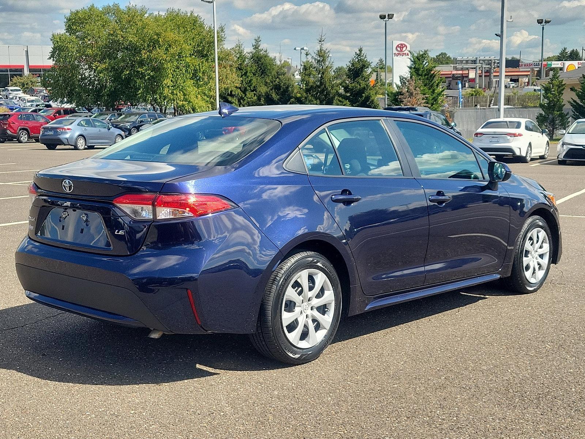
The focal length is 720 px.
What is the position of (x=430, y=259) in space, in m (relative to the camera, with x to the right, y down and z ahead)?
(1.00, 0.29, 5.25)

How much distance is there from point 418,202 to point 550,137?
1481 inches

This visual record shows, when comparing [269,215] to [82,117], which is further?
[82,117]

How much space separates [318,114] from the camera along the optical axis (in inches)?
194

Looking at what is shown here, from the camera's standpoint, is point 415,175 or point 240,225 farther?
point 415,175

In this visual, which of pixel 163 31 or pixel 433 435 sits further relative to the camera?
pixel 163 31

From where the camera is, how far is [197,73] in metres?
48.9

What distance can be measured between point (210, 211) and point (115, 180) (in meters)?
0.58

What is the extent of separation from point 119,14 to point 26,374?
4962 cm

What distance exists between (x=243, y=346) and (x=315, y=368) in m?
0.60

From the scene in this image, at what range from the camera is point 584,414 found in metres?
3.73

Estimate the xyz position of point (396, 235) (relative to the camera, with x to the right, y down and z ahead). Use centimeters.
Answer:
(71, 11, 494)

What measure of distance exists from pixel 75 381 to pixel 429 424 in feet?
6.55

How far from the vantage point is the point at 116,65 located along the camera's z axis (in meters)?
48.5

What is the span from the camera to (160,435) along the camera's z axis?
343 cm

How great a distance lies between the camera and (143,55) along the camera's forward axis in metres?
46.6

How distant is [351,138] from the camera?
197 inches

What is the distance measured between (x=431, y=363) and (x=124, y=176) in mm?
2191

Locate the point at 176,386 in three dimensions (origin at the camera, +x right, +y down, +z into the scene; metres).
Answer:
(-0.66, 0.94, 4.09)

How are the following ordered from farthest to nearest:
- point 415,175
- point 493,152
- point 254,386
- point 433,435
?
1. point 493,152
2. point 415,175
3. point 254,386
4. point 433,435

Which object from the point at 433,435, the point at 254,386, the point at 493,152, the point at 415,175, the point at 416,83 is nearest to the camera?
the point at 433,435

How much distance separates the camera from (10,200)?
1308 centimetres

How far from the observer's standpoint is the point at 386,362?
14.8 ft
